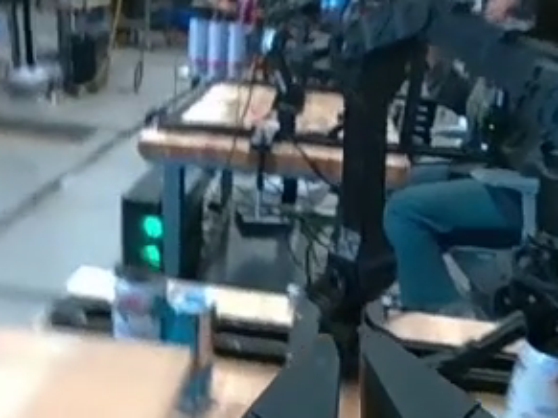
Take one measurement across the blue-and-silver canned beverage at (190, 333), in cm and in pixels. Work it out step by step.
Physical size ~ 14.7 cm
Endpoints: (190, 286), (190, 413)
Apparent size = 413 - 286 = 127 px
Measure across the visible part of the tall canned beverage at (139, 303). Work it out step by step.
Physical size ~ 5.7 cm
Endpoints: (112, 301), (165, 306)
Apparent size = sqrt((165 - 112)**2 + (306 - 301)**2) = 53 px
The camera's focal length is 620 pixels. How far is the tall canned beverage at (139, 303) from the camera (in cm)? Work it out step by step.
Depth = focal length * physical size / apparent size = 620 * 5.7 / 53 = 66.7 cm
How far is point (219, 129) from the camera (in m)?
1.93
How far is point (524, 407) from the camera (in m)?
0.61
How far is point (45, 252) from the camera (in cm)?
288.1
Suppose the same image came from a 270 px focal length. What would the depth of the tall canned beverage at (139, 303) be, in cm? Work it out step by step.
Depth = focal length * physical size / apparent size = 270 * 5.7 / 53 = 29.0 cm
